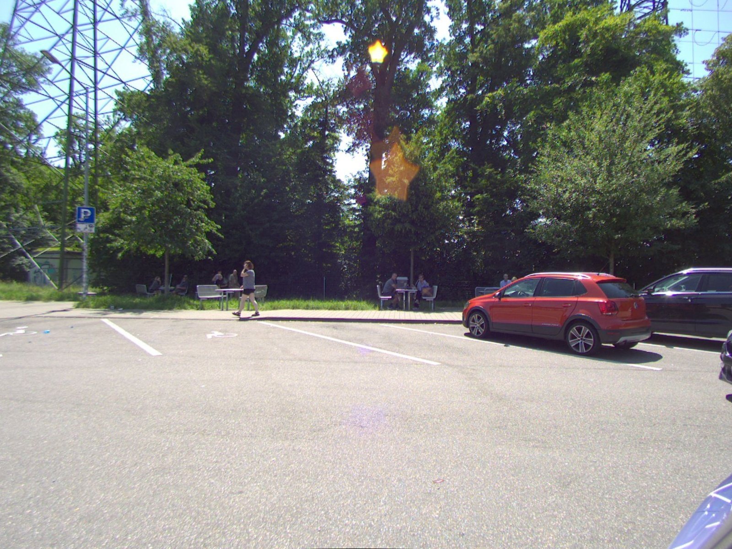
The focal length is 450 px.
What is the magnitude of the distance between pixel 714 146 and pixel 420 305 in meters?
16.3

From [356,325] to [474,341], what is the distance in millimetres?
3577

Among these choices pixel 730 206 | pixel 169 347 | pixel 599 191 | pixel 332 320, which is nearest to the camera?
pixel 169 347

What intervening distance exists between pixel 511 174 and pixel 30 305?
22.9 m

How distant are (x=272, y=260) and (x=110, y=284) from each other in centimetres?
1153

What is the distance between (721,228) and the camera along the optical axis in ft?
69.4

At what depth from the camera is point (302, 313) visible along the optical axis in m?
14.1

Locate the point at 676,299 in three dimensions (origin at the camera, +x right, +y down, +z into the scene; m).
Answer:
(6.52, 0.50, 9.63)

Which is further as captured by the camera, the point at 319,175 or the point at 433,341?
the point at 319,175

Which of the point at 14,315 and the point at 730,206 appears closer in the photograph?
the point at 14,315

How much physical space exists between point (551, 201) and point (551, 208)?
42 cm

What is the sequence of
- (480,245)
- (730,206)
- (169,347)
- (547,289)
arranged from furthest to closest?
(480,245)
(730,206)
(547,289)
(169,347)

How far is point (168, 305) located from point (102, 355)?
9145 millimetres

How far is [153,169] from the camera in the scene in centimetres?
1866

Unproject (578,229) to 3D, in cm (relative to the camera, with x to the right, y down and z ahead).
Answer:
(837, -171, 1804)

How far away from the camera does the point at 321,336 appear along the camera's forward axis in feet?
33.0

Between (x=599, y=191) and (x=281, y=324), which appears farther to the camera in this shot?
(x=599, y=191)

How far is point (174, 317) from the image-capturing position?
13.5 metres

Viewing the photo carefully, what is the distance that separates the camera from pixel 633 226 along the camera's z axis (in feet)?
54.2

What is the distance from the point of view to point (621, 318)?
7989 millimetres

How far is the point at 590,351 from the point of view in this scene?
8221 millimetres

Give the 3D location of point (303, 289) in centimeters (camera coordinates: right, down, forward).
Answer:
(-402, 93, 2905)

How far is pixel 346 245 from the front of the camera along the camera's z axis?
2755cm
